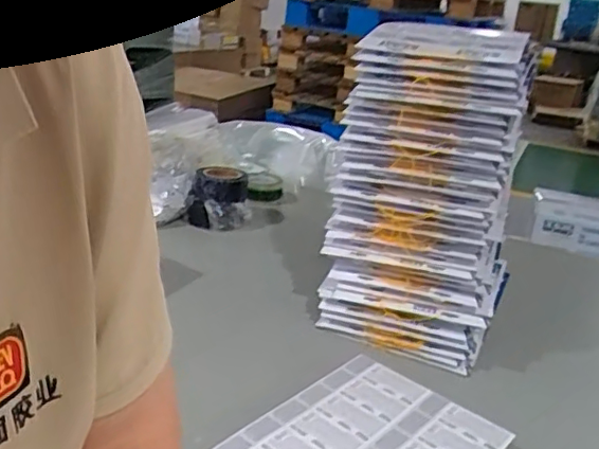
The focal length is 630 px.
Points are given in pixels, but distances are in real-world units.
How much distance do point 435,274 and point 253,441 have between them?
0.365m

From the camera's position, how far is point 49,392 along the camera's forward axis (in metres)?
0.262

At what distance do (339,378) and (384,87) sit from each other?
1.359 feet

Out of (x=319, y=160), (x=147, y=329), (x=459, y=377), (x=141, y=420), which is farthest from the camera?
(x=319, y=160)

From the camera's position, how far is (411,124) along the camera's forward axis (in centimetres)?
87.1

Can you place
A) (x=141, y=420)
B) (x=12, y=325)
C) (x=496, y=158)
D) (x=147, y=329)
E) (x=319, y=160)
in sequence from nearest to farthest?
(x=12, y=325) → (x=147, y=329) → (x=141, y=420) → (x=496, y=158) → (x=319, y=160)

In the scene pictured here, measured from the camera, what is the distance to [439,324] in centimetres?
93.2

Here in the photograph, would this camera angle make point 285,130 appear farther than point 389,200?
Yes

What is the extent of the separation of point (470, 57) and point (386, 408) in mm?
483

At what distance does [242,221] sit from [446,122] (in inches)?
23.83

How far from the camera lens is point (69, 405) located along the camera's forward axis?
27.1 cm

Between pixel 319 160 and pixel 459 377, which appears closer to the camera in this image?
pixel 459 377

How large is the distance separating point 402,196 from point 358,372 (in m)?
0.256

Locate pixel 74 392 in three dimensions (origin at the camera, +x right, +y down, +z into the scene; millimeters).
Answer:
(-97, 73, 272)

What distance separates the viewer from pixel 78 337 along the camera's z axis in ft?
0.877

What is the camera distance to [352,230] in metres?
0.949

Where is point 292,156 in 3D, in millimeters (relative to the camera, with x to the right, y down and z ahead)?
(-18, -183, 1677)

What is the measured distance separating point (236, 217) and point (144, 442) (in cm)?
99.2

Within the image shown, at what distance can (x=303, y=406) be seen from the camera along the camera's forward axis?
778 mm

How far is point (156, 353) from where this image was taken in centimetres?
34.8

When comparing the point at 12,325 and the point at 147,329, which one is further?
the point at 147,329

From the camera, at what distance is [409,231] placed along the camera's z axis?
91.6 centimetres

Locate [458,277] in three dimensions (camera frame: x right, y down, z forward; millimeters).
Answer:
(231, 77, 909)
